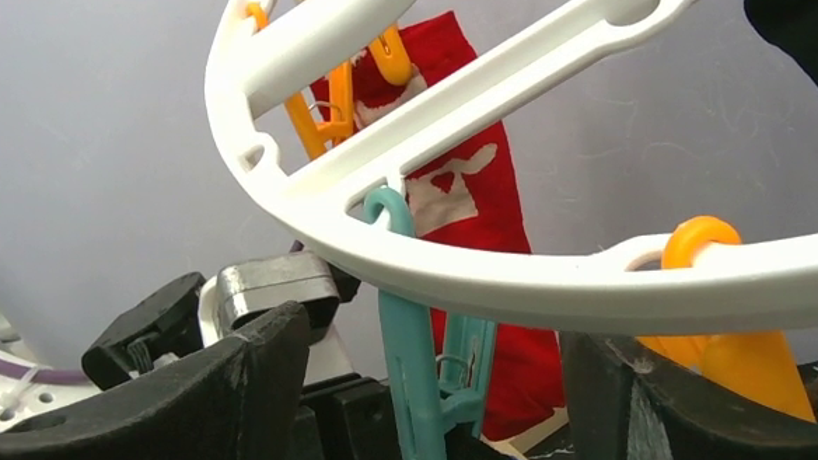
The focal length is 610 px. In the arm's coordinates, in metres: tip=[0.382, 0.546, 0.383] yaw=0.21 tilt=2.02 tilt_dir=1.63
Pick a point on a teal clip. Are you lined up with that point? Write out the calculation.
Teal clip: at (429, 413)
Going straight down, the gripper lands at: (464, 404)
Gap right in the image ≈ -0.007 m
Gap up in the image ≈ -0.010 m
Image right, in the arm's axes = (cos(yaw), sin(yaw)) = (cos(0.21), sin(0.21)) = (0.978, 0.208)
Image up, in the arm's axes = (-sin(yaw), cos(yaw)) = (-0.208, 0.978)
Move = gap right · image right + gap up · image up = -0.007 · (0.978, 0.208) + (-0.010) · (-0.208, 0.978) = (-0.005, -0.011) m
Goal = tip + move = (0.382, 0.546) + (-0.005, -0.011) = (0.377, 0.535) m
Distance to move = √((-0.005)² + (-0.011)²) = 0.012 m
Lined up (within 0.02 m)? 0.012 < 0.02, so yes
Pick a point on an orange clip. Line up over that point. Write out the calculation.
Orange clip: at (392, 61)
Going straight down, the gripper lands at: (464, 404)
Gap right in the image ≈ -0.005 m
Gap up in the image ≈ 0.143 m
Image right, in the arm's axes = (cos(yaw), sin(yaw)) = (cos(0.21), sin(0.21)) = (0.978, 0.208)
Image up, in the arm's axes = (-sin(yaw), cos(yaw)) = (-0.208, 0.978)
Move = gap right · image right + gap up · image up = -0.005 · (0.978, 0.208) + 0.143 · (-0.208, 0.978) = (-0.035, 0.139) m
Goal = tip + move = (0.382, 0.546) + (-0.035, 0.139) = (0.347, 0.685) m
Distance to move = √((-0.035)² + 0.139²) = 0.143 m
Lined up to begin with (within 0.02 m)? 0.143 ≥ 0.02, so no
